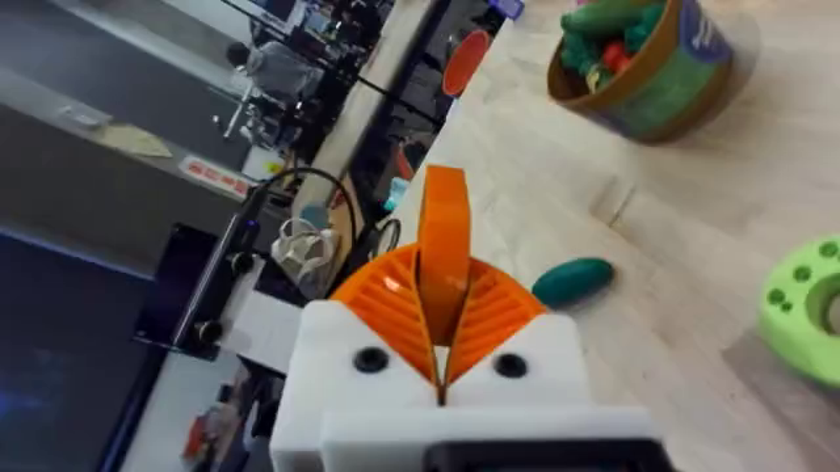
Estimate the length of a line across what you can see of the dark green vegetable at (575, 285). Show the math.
Physical size ≈ 3.9 cm
Opposite edges: (564, 263), (583, 300)
Size in pixels = √((583 − 564)² + (300 − 263)²) = 42 px
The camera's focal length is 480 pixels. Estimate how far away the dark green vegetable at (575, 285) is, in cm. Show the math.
Depth = focal length × physical size / size in pixels = 480 × 3.9 / 42 = 44.6 cm
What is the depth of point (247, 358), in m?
0.413
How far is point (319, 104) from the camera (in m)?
2.894
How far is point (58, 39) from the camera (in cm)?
336.1
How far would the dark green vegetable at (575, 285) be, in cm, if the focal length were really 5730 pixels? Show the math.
Depth = focal length × physical size / size in pixels = 5730 × 3.9 / 42 = 532.1 cm
